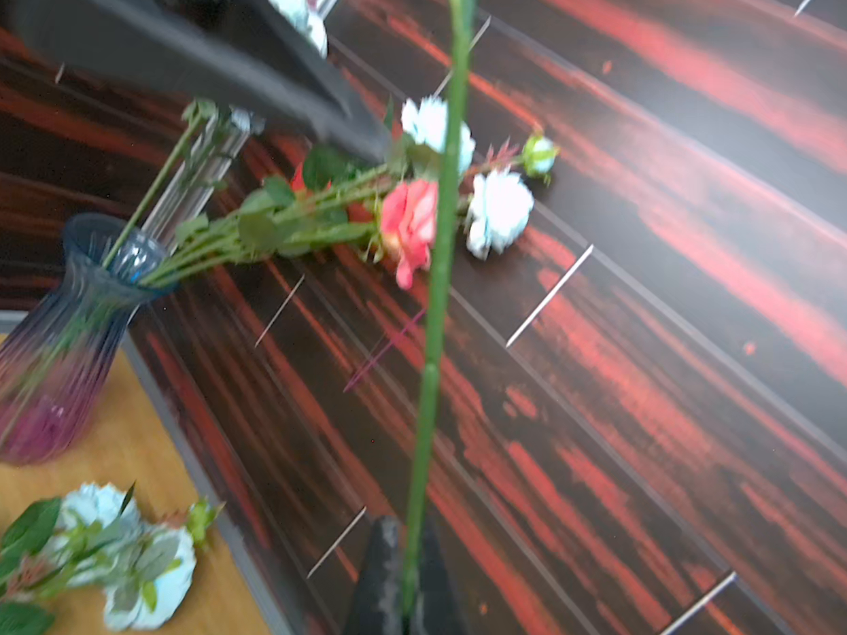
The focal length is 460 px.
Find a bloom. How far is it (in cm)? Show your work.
Pixel: (501, 206)
Endpoints: (469, 210), (527, 220)
Span in the image = √((527 − 469)² + (220 − 210)²) = 59 px
Real span ≈ 5.0 cm
Distance from the camera = focal length × real span ÷ span in the image = 460 × 5.0 ÷ 59 = 39.0 cm
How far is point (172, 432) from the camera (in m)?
0.60
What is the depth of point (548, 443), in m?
0.41
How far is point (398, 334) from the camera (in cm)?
48.7
